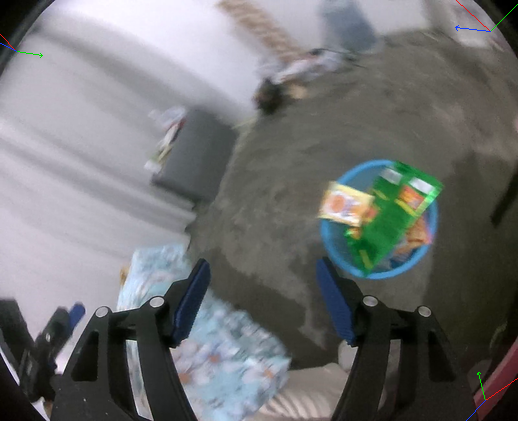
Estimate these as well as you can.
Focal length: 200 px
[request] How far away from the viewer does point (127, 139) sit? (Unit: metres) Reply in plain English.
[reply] Point (127, 139) has a depth from the camera of 1.010 m.
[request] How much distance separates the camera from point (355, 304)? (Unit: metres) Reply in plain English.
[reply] The distance from the camera to point (355, 304) comes out to 0.083 m.
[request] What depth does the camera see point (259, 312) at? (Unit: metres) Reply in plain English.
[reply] The camera is separated from point (259, 312) by 0.684 m.
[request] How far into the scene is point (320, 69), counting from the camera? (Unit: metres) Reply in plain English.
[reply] Seen from the camera, point (320, 69) lies at a depth of 0.907 m.
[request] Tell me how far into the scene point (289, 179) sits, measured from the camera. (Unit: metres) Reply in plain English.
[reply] Point (289, 179) sits 0.828 m from the camera.
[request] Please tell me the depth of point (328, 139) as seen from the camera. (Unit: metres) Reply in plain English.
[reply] The distance between the lens and point (328, 139) is 0.754 m.
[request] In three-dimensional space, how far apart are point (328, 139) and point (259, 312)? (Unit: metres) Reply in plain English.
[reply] Point (259, 312) lies at a distance from point (328, 139) of about 0.734 m.
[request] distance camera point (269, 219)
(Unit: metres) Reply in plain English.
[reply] The distance from the camera to point (269, 219) comes out to 0.833 m.
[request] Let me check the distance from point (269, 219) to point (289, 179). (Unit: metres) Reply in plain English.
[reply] The straight-line distance between point (269, 219) and point (289, 179) is 0.186 m.
